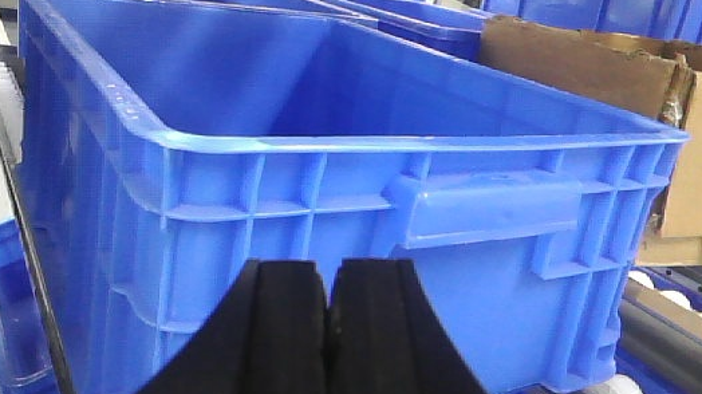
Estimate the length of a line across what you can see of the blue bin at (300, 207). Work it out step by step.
Physical size ≈ 40.5 cm
Opposite edges: (28, 205), (648, 210)
Size in pixels = √((648 − 28)² + (210 − 205)²) = 620 px
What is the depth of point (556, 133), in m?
0.469
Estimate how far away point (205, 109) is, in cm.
69.2
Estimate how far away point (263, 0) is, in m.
0.957
